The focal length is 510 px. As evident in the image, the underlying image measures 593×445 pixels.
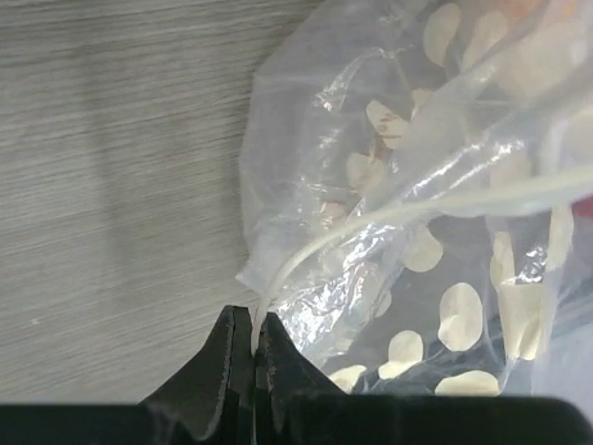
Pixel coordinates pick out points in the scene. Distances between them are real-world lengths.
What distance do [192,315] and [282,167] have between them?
111 mm

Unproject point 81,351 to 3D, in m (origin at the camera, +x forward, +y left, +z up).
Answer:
(0.286, 0.127, -0.076)

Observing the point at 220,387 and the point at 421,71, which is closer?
the point at 220,387

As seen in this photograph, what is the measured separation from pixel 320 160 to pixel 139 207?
106 millimetres

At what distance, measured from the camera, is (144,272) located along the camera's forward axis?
27.7 cm

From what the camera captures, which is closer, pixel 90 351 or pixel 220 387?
pixel 220 387

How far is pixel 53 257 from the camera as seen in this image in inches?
9.57

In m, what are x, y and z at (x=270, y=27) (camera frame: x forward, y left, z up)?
(0.237, 0.012, 0.089)

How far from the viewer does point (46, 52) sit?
194 millimetres

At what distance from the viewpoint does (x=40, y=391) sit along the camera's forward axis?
28.7cm

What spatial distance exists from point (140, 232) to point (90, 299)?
49 millimetres

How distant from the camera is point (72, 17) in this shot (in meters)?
0.193

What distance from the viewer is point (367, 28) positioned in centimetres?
26.8

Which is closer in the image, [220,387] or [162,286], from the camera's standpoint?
[220,387]

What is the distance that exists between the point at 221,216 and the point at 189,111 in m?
0.067

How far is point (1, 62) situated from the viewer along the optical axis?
188 mm

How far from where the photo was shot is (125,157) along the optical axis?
0.235m

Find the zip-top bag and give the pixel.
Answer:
[416, 136]
